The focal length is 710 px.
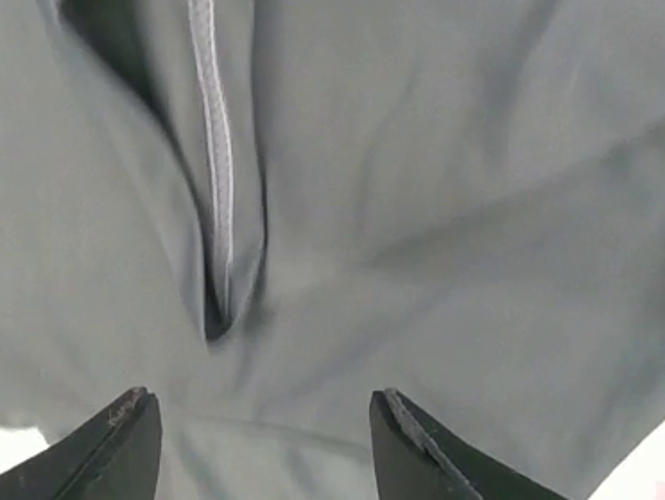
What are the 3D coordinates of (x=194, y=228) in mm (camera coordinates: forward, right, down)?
(213, -42, -6)

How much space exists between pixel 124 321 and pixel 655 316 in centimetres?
16.3

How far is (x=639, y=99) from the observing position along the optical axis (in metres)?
0.19

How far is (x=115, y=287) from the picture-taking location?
22.5 cm

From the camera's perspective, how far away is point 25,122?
0.674 ft

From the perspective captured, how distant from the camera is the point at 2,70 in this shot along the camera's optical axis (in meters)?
0.20

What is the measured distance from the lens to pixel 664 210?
0.647 ft

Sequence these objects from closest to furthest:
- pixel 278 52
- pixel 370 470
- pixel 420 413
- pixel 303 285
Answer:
pixel 420 413, pixel 278 52, pixel 303 285, pixel 370 470

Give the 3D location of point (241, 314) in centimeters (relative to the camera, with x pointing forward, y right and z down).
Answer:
(22.4, -2.9, 2.1)

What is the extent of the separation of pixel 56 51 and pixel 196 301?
83 mm

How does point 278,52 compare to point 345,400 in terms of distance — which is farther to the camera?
point 345,400

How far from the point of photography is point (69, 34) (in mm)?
189

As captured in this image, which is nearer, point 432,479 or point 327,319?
point 432,479

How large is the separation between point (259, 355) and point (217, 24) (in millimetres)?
102

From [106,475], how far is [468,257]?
13.7cm

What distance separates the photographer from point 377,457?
0.14 meters

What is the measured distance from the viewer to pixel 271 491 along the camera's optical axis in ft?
0.83

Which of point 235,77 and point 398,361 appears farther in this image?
point 398,361

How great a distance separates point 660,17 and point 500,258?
0.232 feet

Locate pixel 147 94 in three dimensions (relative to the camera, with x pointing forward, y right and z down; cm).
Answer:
(19.9, -5.2, -4.4)

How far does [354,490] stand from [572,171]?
0.13 m

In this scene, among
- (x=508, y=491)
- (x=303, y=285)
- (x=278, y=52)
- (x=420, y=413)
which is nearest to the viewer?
(x=508, y=491)

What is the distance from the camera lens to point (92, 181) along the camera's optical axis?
0.21 metres
